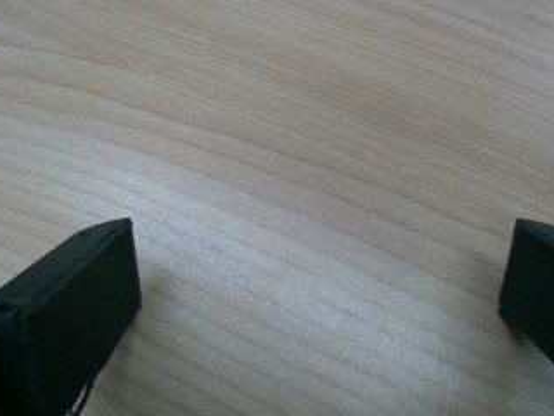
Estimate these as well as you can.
1. What's the distance between the spot at pixel x=333, y=156 and the spot at pixel x=135, y=236, in inches?
2.5
2. which of the spot at pixel x=322, y=42 and the spot at pixel x=426, y=163 does the camera see from farther away
spot at pixel x=322, y=42
3. How far does the camera sit from the spot at pixel x=56, y=97, in inches?
5.1
4. Taking 8 inches as the threshold, is the spot at pixel x=180, y=283 beyond it from the camera?
no
5. i need the depth for the spot at pixel x=333, y=156
(in inches)
4.6
6. the depth at the spot at pixel x=135, y=236, in inches?
4.2
7. Depth reading at the spot at pixel x=291, y=283, in inches?
3.9
8. How long would a straight line from the spot at pixel x=322, y=42 to the spot at pixel x=291, y=283 be, in inches?
3.6
